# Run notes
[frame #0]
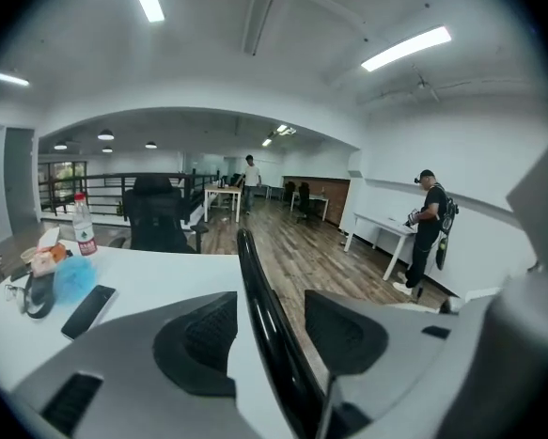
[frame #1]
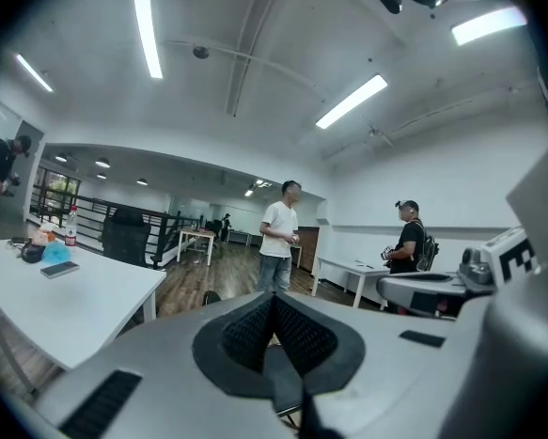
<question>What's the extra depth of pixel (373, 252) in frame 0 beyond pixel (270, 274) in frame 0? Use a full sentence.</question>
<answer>Pixel (373, 252) in frame 0 is farther from the camera than pixel (270, 274) in frame 0 by 94 centimeters.</answer>
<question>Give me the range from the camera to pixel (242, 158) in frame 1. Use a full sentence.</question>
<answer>Pixel (242, 158) in frame 1 lies at roughly 287 centimeters from the camera.</answer>
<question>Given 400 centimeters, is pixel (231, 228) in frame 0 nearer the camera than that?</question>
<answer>Yes</answer>
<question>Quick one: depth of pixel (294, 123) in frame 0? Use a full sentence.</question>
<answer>Pixel (294, 123) in frame 0 is at a depth of 237 centimeters.</answer>
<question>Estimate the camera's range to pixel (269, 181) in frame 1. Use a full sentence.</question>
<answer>The camera is separated from pixel (269, 181) in frame 1 by 318 centimeters.</answer>
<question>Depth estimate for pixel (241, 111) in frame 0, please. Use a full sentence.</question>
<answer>Seen from the camera, pixel (241, 111) in frame 0 lies at a depth of 209 centimeters.</answer>
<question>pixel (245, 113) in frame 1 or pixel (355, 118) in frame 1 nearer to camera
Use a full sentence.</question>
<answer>Of pixel (245, 113) in frame 1 and pixel (355, 118) in frame 1, the camera is closer to pixel (355, 118) in frame 1.</answer>
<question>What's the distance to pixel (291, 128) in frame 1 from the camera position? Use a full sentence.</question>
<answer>Along the camera's viewing axis, pixel (291, 128) in frame 1 is 301 centimeters out.</answer>
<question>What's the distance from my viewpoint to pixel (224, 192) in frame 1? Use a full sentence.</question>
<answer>Pixel (224, 192) in frame 1 sits 584 centimeters from the camera.</answer>
